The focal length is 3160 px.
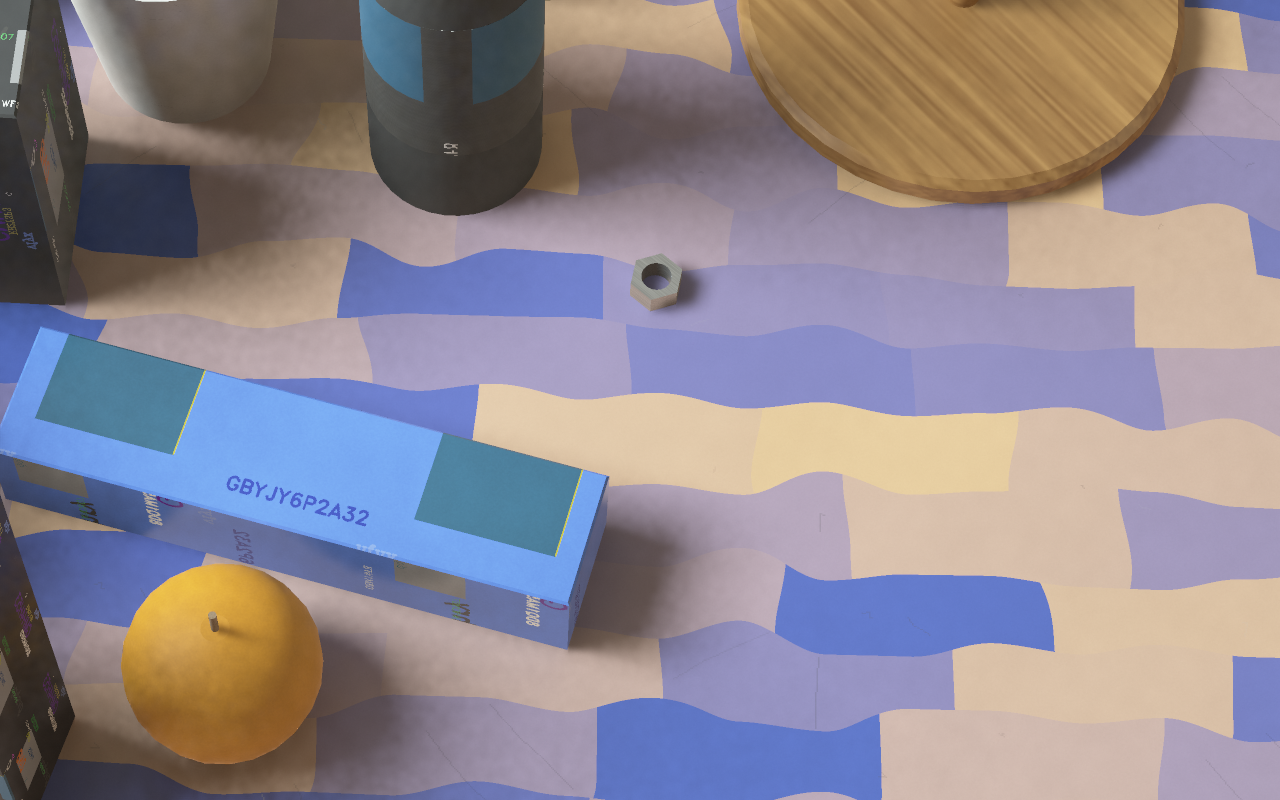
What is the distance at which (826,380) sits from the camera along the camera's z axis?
1.065 metres

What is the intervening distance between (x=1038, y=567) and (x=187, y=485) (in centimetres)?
27.8

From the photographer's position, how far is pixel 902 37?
3.645ft

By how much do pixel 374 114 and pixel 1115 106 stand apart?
0.847 ft

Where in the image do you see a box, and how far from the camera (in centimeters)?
(303, 487), 99.8 centimeters

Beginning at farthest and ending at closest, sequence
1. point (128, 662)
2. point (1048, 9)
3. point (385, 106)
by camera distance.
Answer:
point (1048, 9) → point (385, 106) → point (128, 662)

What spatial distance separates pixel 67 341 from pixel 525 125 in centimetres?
16.8

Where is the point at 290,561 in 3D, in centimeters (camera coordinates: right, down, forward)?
(-11.2, 5.2, 101.4)

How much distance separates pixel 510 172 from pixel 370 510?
144 mm

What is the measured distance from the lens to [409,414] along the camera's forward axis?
105.3 centimetres

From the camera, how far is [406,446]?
1006mm

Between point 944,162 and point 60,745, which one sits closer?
point 60,745

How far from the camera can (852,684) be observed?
1.016m

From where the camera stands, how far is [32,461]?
3.279 feet

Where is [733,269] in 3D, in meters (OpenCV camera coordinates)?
(0.032, -0.045, 1.083)

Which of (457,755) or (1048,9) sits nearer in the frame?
(457,755)

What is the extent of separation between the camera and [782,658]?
101.9 centimetres

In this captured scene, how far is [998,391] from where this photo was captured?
1065 mm
